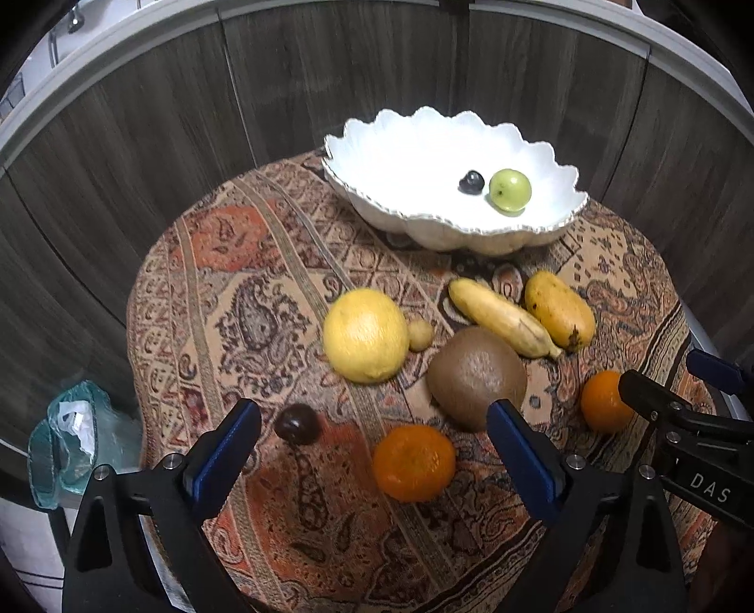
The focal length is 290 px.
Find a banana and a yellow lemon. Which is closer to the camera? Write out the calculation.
Banana: pixel (485, 307), depth: about 20.1 cm
Yellow lemon: pixel (365, 330), depth: about 16.2 cm
Compare the depths: 16.2 < 20.1
Closer: yellow lemon
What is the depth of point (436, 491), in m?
0.132
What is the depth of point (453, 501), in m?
0.147
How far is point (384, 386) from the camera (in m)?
0.193
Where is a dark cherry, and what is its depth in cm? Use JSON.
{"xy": [297, 424], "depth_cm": 15.8}
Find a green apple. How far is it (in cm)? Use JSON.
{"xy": [509, 186], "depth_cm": 26.1}
